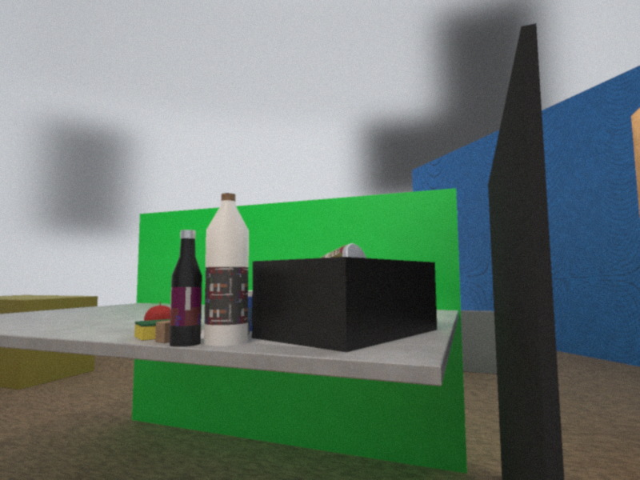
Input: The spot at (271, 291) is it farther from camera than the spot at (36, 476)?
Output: No
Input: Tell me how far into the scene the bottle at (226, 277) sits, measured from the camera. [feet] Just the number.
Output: 2.6
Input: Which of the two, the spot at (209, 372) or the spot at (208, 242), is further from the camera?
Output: spot at (209, 372)
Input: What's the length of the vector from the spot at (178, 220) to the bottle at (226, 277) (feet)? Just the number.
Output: 4.7
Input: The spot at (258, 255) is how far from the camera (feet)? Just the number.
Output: 6.2
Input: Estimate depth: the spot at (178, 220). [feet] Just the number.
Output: 6.8
